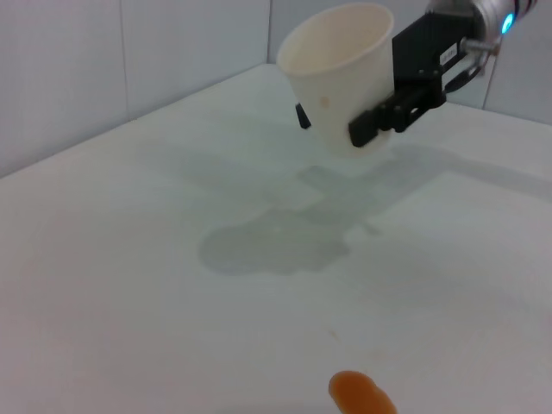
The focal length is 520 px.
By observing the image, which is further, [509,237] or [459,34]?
[509,237]

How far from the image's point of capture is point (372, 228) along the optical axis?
0.505 metres

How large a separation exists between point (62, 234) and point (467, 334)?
1.090ft

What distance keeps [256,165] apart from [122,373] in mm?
321

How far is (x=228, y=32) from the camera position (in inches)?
32.41

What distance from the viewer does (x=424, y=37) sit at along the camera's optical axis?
0.397 metres

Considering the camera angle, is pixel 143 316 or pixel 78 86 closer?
pixel 143 316

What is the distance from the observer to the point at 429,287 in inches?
17.01

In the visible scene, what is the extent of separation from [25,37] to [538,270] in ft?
1.702

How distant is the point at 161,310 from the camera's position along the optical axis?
377mm

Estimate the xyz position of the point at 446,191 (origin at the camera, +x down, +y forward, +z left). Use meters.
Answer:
(-0.019, 0.587, -0.195)

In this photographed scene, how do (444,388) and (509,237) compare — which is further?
(509,237)

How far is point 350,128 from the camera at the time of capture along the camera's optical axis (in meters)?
0.361

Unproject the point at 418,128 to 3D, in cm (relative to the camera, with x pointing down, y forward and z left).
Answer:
(-11.4, 74.9, -21.1)

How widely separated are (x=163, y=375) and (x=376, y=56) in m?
0.241

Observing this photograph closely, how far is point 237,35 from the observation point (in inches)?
33.48

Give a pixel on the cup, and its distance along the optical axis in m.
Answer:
(341, 78), 0.338 m

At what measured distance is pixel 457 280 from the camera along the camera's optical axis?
0.444 meters
